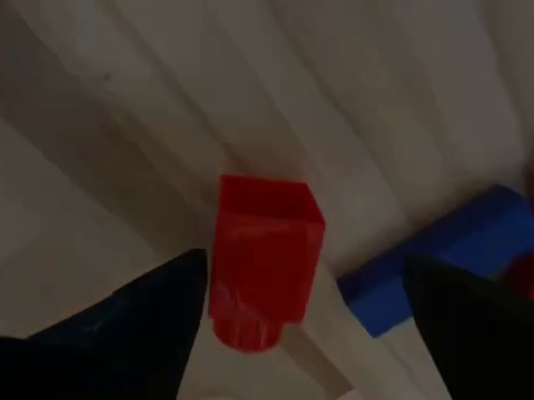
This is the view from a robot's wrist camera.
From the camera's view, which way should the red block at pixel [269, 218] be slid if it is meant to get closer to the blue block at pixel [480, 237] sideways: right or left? right
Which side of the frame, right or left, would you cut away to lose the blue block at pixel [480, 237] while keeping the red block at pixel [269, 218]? right
